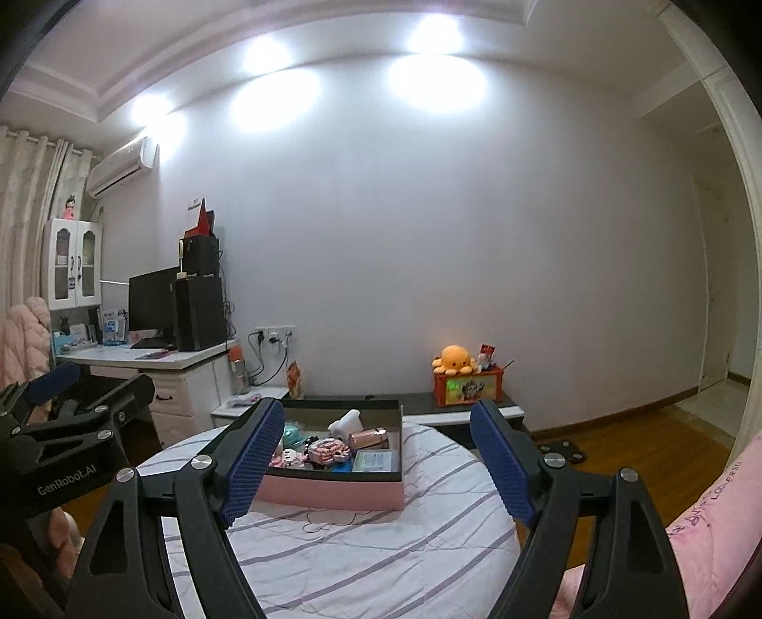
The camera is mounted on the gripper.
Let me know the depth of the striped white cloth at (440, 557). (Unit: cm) 21.9
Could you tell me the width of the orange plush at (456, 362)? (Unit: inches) 7.8
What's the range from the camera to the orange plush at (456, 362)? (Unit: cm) 133.8
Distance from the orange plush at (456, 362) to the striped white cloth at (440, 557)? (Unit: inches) 45.8
